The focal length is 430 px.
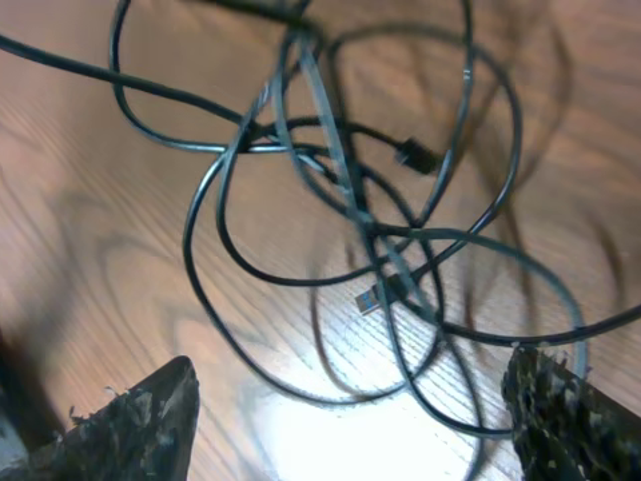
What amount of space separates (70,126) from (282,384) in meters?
0.356

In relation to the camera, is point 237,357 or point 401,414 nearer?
point 401,414

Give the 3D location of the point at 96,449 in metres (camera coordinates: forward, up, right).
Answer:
(0.070, -0.033, -0.035)

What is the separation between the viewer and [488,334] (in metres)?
0.225

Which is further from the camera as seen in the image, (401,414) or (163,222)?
(163,222)

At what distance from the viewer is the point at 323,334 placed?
0.275 m

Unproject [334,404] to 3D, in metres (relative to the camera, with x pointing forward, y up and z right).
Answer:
(0.265, -0.100, 0.009)

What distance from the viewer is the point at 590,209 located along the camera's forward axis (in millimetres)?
207

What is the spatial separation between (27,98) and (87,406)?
357 millimetres

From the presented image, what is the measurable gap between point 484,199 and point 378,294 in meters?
0.081

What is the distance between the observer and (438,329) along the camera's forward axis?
0.783 feet

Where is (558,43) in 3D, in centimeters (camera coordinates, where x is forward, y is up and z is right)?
(22.4, 10.6, 12.8)

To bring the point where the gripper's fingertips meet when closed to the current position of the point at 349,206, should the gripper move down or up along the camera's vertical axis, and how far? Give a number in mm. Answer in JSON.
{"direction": "up", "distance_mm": 56}

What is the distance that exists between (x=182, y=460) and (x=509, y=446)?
18.2cm

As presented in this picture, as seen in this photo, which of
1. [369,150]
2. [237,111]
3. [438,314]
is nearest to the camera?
[438,314]

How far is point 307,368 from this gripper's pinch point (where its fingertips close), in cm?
19.0

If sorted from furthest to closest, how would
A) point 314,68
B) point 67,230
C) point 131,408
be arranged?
1. point 67,230
2. point 314,68
3. point 131,408

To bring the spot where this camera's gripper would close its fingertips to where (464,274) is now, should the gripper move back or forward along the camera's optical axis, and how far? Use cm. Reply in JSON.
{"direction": "forward", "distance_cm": 14.0}

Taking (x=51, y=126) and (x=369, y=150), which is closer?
(x=369, y=150)

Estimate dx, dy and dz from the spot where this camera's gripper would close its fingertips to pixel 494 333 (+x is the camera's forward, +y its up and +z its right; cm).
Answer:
(12.9, -1.4, 8.8)

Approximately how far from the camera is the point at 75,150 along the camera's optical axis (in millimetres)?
444

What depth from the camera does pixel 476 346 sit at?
22.7cm

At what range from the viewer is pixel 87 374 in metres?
0.391

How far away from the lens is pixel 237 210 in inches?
12.78

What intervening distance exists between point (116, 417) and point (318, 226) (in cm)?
21.7

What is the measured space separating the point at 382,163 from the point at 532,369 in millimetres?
200

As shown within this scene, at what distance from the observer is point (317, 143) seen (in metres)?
0.295
